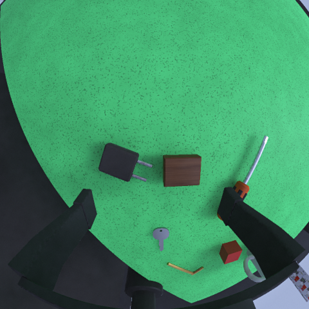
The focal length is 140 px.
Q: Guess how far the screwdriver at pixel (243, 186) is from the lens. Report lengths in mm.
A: 164 mm.
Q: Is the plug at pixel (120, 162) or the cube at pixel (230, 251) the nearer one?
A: The plug.
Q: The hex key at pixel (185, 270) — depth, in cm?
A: 21.3 cm.
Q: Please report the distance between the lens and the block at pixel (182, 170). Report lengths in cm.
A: 15.9 cm.
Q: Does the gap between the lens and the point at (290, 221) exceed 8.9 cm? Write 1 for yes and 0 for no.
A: 1
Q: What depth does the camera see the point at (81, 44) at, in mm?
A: 143 mm.
